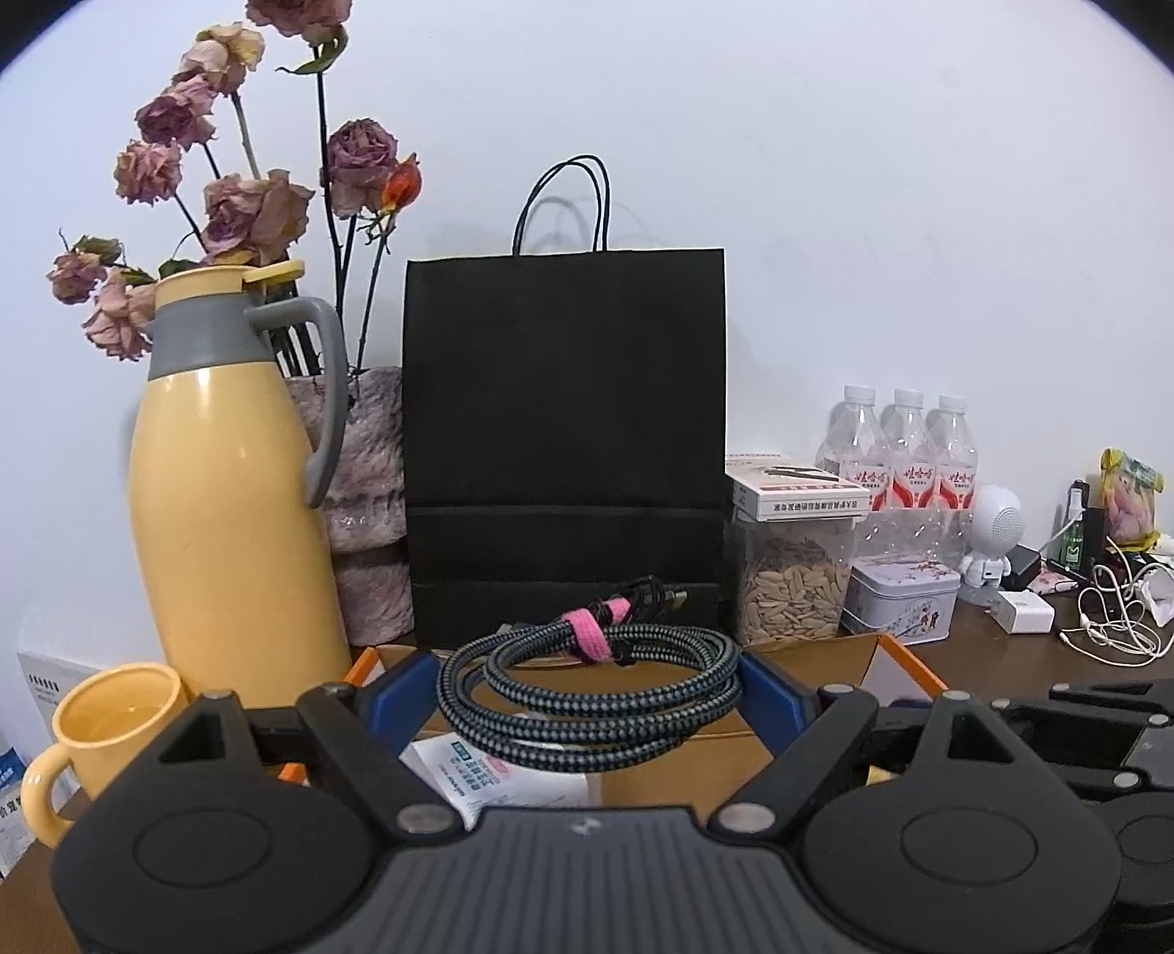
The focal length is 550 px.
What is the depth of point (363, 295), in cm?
46.8
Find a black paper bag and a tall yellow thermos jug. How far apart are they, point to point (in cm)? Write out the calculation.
Black paper bag: at (564, 385), depth ≈ 40.3 cm
Tall yellow thermos jug: at (230, 485), depth ≈ 26.0 cm
Gap in the image plane ≈ 20.3 cm
Depth gap = 40.3 − 26.0 = 14.3 cm
Distance = √(gap in the image plane² + depth gap²) = √(20.3² + 14.3²) = 24.8 cm
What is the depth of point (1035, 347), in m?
0.486
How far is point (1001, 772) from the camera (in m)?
0.057
